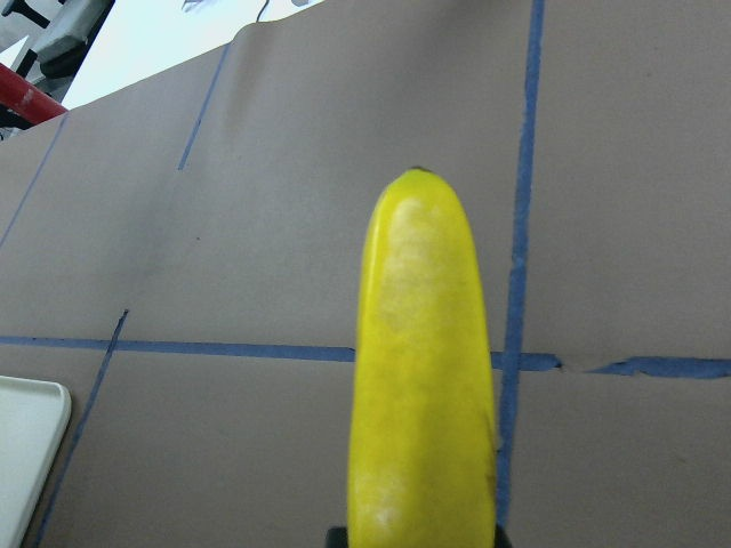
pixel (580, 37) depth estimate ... 14.6 in.
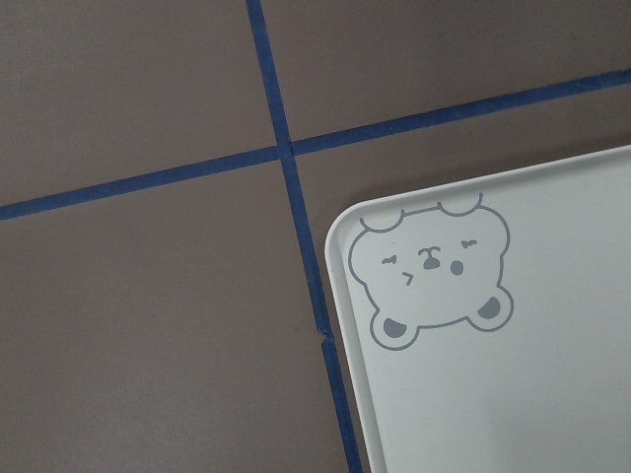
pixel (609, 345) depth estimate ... 12.6 in.
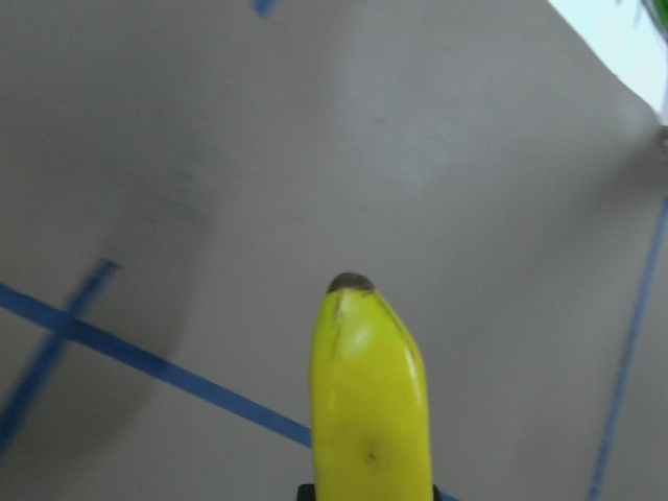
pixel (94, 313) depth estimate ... 8.6 in.
